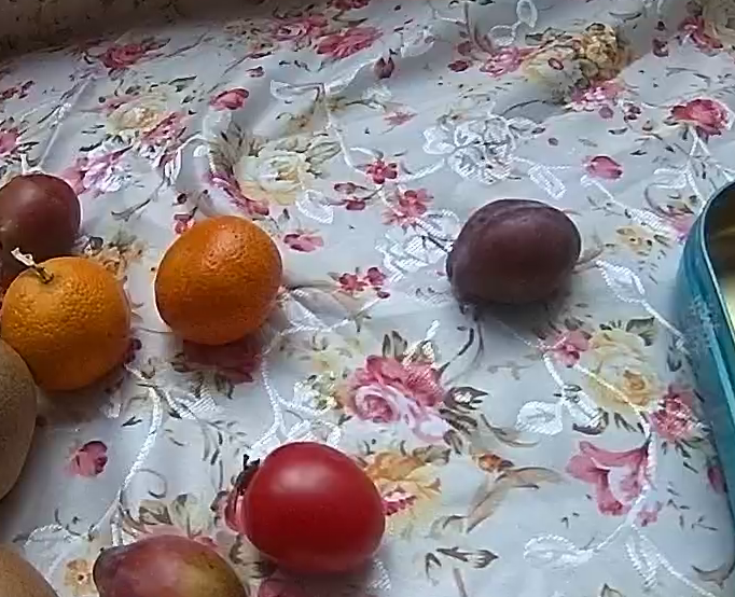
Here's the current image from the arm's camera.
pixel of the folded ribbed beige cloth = Not found
floral cloth (x, y) = <476, 82>
